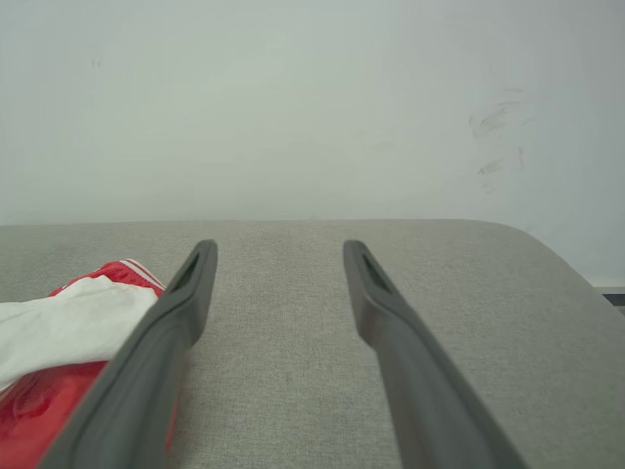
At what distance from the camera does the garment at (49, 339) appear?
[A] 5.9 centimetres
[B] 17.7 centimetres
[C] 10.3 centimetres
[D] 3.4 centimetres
[B]
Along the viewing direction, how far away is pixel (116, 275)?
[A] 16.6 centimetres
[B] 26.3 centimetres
[B]
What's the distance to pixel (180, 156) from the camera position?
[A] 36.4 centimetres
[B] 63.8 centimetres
[B]
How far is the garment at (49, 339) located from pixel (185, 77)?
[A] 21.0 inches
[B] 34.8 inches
[A]
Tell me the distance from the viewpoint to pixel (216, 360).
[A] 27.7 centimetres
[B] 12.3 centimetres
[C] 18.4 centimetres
[A]
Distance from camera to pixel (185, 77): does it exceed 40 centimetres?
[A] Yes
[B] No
[A]
